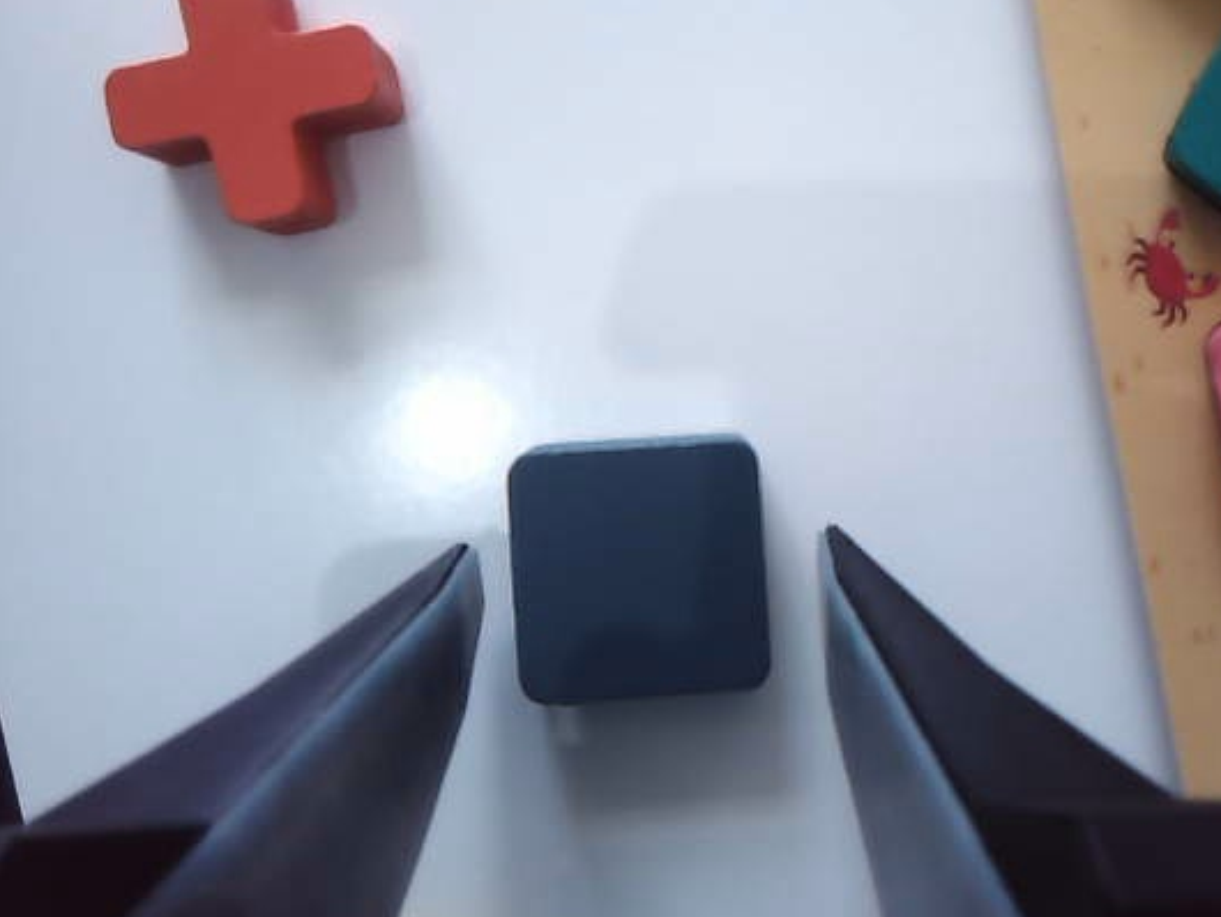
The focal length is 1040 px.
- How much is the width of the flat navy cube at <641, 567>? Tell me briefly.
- The flat navy cube at <641, 567> is roughly 3.5 centimeters across.
